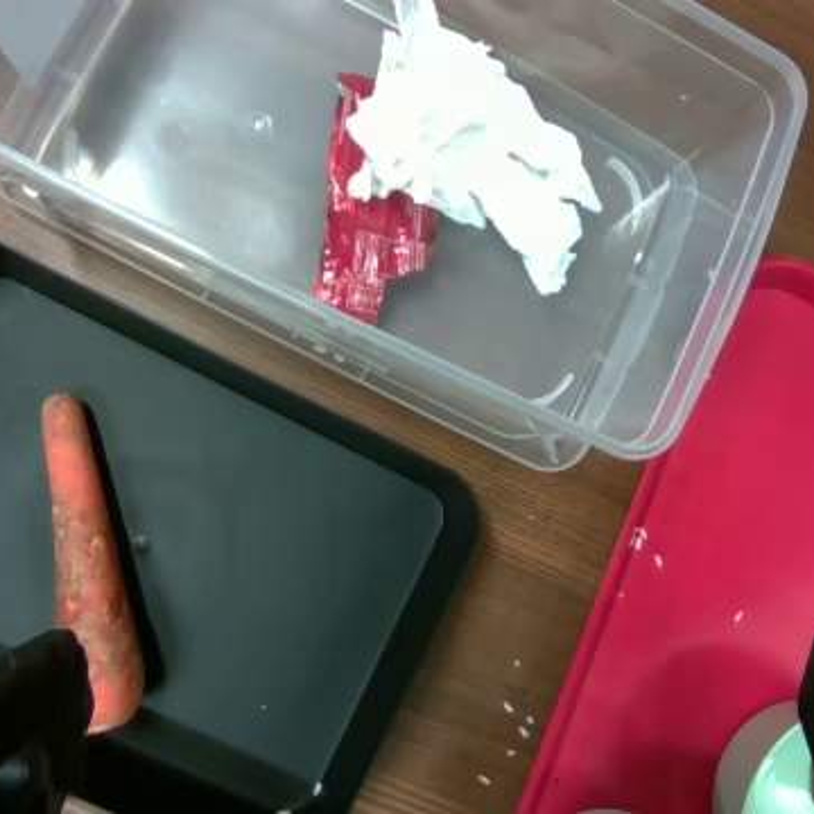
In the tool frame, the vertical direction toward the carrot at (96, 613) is down.
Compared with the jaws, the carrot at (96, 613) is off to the left.
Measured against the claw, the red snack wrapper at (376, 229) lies left.
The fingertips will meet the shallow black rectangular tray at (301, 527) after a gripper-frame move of 7.2 cm to the left, 13.4 cm down and 22.1 cm forward.
